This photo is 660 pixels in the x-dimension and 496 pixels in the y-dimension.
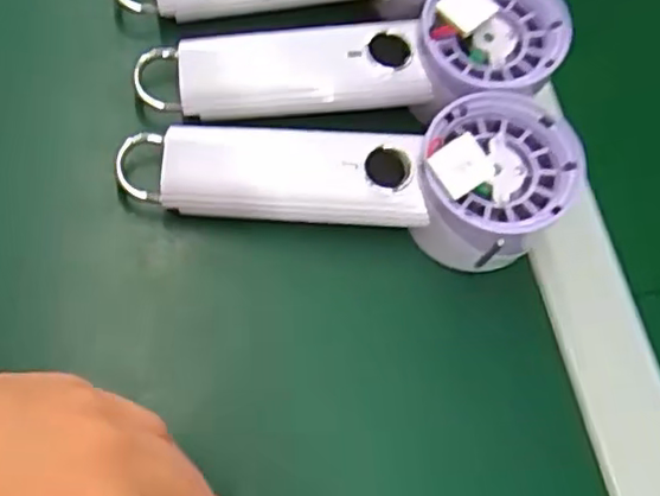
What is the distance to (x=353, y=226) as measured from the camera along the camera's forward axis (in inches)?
13.66

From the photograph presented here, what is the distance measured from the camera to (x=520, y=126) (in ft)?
1.11

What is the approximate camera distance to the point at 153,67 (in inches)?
14.05

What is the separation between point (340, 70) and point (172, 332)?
0.15 meters

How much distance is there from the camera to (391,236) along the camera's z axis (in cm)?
35.2

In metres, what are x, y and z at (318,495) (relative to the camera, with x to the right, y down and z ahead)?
(-0.008, 0.104, 0.341)

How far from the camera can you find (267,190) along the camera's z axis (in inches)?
12.94

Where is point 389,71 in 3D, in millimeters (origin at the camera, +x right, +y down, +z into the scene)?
(27, -83, 347)

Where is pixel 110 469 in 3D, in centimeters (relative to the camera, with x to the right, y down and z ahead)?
(-6.6, 6.5, 22.5)

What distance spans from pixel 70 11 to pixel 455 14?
29.02 inches

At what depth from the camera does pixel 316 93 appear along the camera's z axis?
35.3cm

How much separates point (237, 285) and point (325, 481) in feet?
0.30

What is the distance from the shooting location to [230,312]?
34.0cm

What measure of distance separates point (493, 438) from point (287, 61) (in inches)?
7.41

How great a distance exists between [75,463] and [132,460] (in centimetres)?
1.8

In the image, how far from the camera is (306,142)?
0.34 metres

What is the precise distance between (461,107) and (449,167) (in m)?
0.03

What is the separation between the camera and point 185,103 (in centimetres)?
34.6
